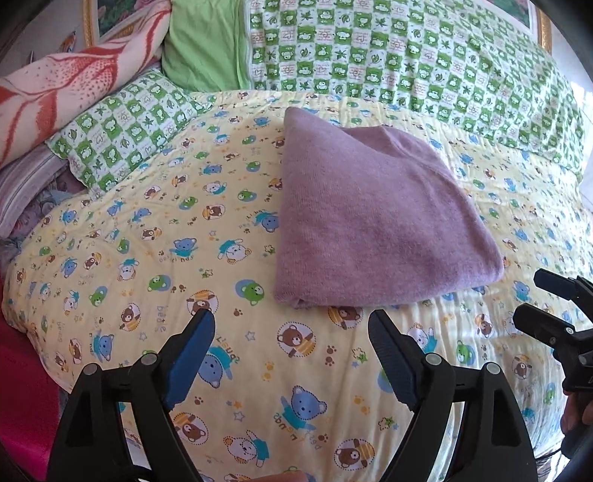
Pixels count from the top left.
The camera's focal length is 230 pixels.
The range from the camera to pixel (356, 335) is one hundred eighty millimetres.
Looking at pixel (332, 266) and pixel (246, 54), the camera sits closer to pixel (332, 266).
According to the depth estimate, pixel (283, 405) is one hundred forty-two millimetres from the camera.
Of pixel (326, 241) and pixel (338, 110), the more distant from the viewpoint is pixel (338, 110).
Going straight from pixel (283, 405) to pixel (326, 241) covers one hundred thirty-seven millimetres.
